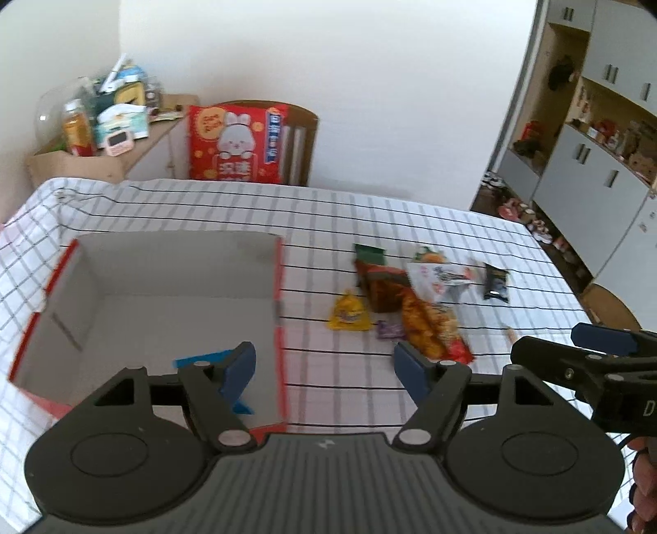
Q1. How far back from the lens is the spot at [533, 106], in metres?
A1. 2.131 m

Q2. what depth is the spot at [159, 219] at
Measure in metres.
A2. 0.495 m

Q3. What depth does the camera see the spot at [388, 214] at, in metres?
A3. 0.592 m

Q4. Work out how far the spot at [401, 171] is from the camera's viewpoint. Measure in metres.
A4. 1.251 m

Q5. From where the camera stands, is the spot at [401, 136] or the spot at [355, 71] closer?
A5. the spot at [355, 71]

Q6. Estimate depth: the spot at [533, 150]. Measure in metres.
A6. 2.243 m

